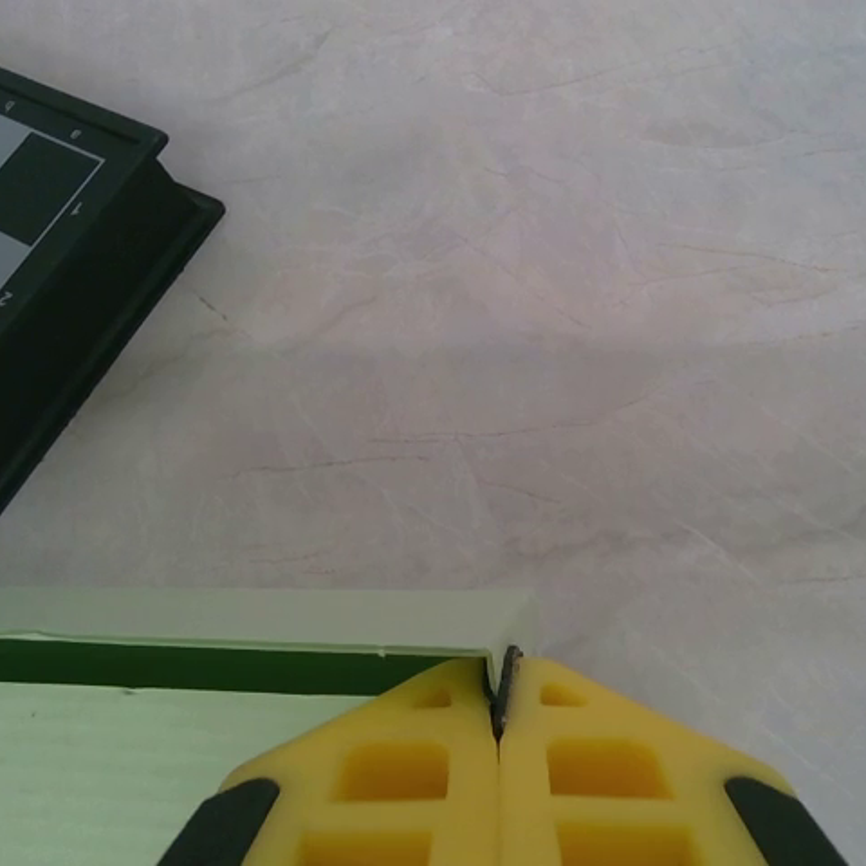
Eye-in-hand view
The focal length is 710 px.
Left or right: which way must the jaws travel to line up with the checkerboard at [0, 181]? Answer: left
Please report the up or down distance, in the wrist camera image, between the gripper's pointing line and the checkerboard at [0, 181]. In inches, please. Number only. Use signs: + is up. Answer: 1.7
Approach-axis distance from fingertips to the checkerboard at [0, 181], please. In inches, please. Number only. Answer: 8.1
